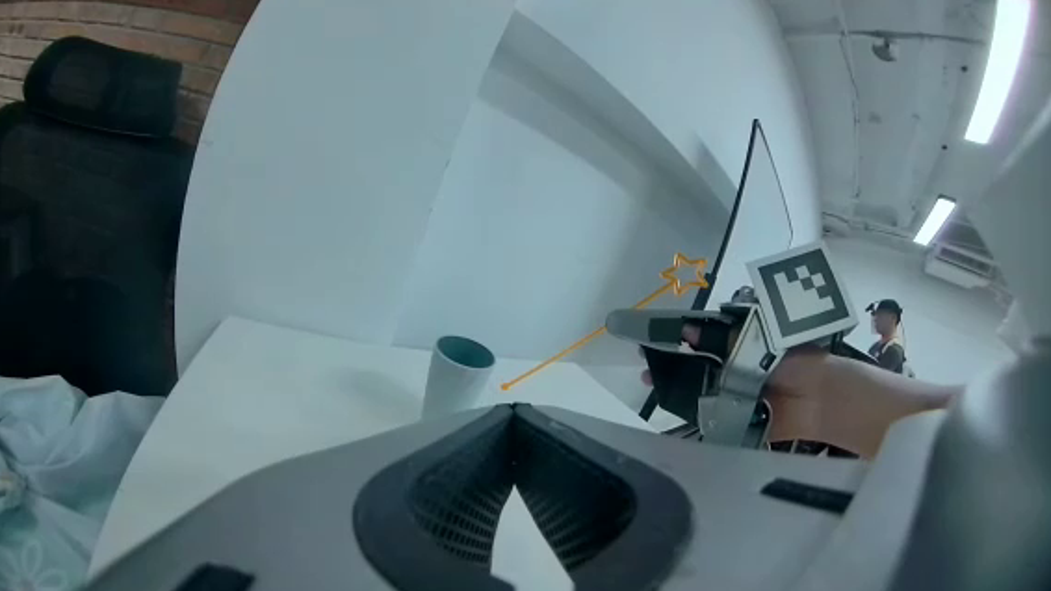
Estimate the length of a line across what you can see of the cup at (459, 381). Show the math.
True size ≈ 7.4 cm
Endpoints: (428, 374), (488, 389)
Size in the image = √((488 − 428)² + (389 − 374)²) = 62 px
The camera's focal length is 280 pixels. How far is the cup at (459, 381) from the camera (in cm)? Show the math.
Depth = focal length × true size / size in the image = 280 × 7.4 / 62 = 33.4 cm
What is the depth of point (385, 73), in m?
0.372
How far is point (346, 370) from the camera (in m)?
0.374
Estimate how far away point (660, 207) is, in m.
1.009
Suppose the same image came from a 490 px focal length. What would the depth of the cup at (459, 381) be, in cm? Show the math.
Depth = focal length × true size / size in the image = 490 × 7.4 / 62 = 58.5 cm
